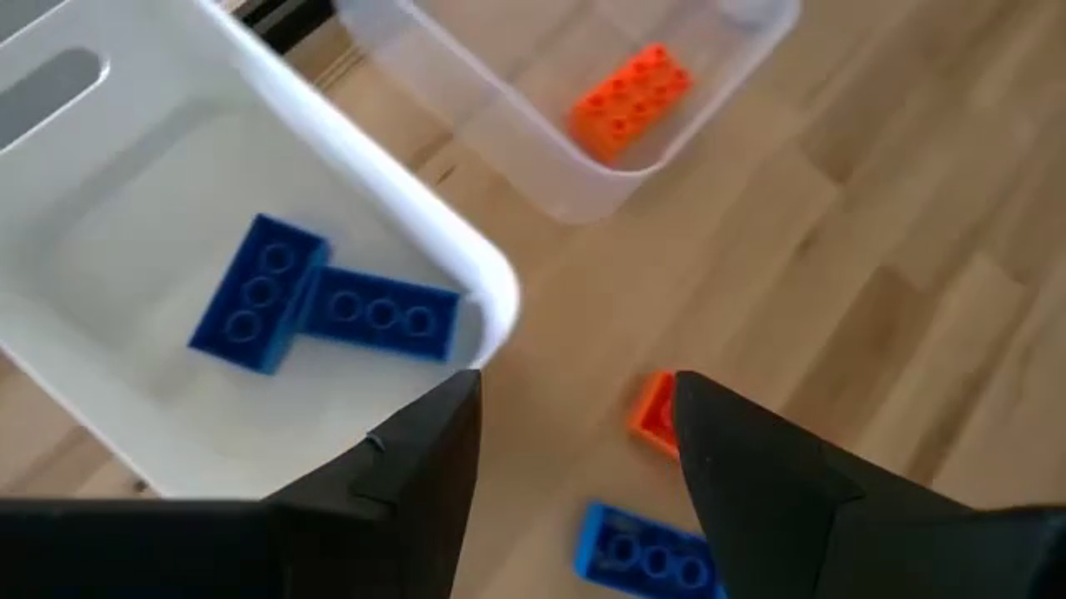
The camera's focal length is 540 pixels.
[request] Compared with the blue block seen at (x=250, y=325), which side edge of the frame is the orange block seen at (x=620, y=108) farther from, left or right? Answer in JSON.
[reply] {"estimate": "left"}
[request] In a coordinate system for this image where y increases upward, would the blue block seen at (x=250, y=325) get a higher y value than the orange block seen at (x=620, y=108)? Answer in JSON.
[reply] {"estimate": "no"}
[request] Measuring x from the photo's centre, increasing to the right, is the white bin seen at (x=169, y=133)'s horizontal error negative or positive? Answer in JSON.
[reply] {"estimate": "negative"}
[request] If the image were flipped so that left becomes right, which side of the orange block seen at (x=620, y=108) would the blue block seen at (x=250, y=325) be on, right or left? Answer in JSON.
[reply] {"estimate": "right"}
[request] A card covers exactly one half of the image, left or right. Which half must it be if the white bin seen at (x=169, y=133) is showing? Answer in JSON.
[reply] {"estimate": "right"}
